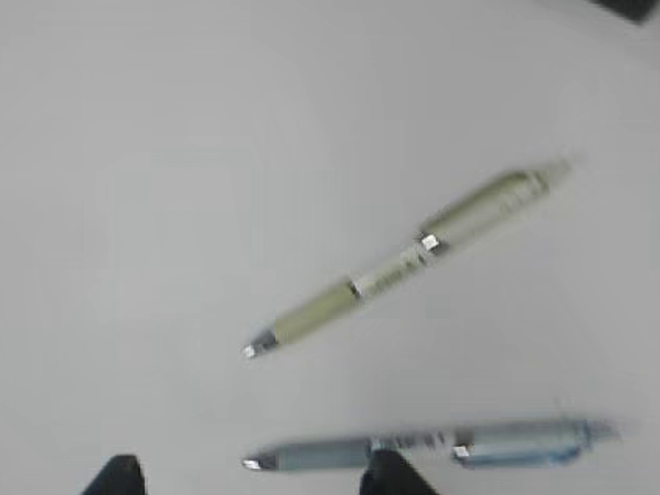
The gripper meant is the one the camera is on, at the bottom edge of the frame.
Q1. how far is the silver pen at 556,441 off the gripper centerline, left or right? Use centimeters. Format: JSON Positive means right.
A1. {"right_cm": 12.4}

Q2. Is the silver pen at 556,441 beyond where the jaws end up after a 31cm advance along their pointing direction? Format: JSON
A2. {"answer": false}

